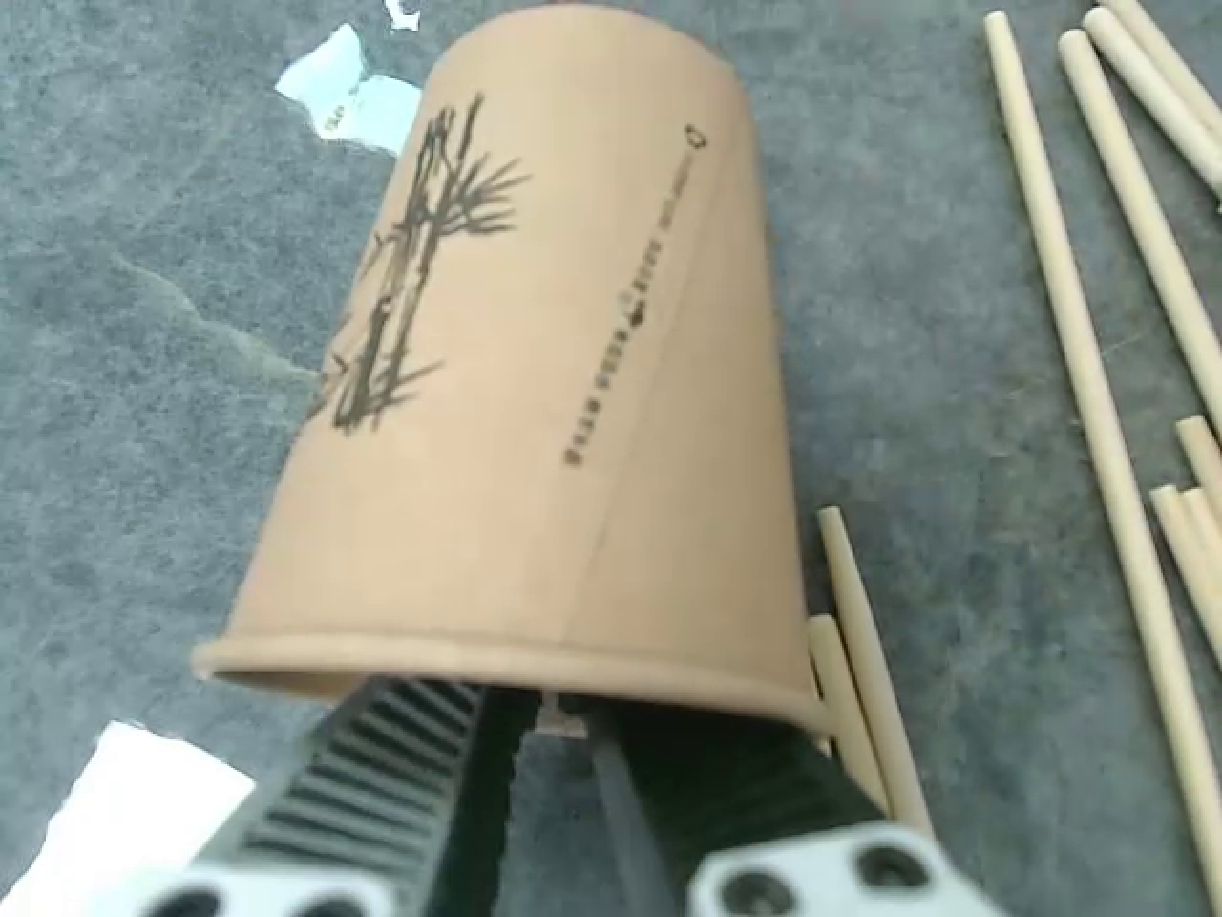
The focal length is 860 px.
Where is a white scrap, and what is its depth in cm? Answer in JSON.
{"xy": [352, 86], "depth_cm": 18.4}
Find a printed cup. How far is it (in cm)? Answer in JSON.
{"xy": [552, 363], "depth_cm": 8.5}
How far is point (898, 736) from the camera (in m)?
0.14
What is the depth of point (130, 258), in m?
0.17
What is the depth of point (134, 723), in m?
0.15
